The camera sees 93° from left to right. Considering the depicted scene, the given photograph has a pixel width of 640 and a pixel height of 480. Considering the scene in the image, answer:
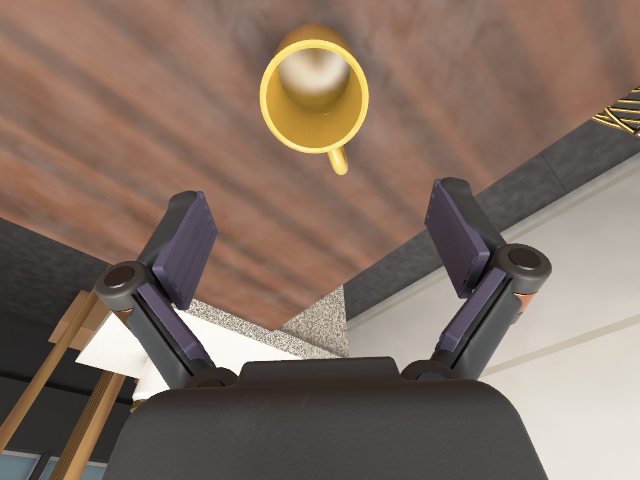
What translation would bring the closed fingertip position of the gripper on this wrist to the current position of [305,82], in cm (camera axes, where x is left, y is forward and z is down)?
(1.2, 11.6, -11.6)

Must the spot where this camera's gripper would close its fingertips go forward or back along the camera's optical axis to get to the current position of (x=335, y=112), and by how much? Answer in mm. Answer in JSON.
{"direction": "forward", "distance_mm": 114}

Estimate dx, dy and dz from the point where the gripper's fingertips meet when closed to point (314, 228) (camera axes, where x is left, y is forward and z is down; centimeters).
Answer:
(0.6, 23.3, 0.1)

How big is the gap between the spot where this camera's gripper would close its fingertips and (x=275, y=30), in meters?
0.18

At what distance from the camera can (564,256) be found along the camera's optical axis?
1.20 metres

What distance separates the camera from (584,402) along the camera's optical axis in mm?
952

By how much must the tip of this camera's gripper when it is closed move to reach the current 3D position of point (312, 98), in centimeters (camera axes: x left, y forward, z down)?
(0.6, 12.5, -10.6)

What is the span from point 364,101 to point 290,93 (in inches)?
3.51

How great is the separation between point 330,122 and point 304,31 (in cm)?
6.3

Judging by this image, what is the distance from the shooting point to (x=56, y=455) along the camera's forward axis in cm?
166.1

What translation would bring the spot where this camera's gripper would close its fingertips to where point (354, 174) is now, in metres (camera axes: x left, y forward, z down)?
(-0.037, 0.183, -0.054)

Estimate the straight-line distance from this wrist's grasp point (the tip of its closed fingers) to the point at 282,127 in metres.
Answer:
0.11

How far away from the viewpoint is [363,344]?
5.800 feet

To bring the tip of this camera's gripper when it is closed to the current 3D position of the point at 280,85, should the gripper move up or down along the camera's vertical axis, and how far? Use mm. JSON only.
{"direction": "up", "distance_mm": 112}

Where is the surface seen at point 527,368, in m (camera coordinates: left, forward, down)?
(-0.757, 1.108, 0.469)

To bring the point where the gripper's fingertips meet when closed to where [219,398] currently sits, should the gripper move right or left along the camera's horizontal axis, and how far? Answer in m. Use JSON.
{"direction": "left", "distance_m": 0.018}

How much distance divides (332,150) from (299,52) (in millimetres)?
84

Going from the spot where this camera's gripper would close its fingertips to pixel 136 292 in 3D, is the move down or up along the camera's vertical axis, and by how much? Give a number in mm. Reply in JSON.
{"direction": "down", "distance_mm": 31}

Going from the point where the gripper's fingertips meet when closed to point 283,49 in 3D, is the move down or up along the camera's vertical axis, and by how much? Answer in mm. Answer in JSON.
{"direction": "up", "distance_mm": 95}

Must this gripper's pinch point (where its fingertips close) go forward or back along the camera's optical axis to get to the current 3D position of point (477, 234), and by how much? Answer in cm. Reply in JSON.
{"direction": "back", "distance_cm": 3.6}
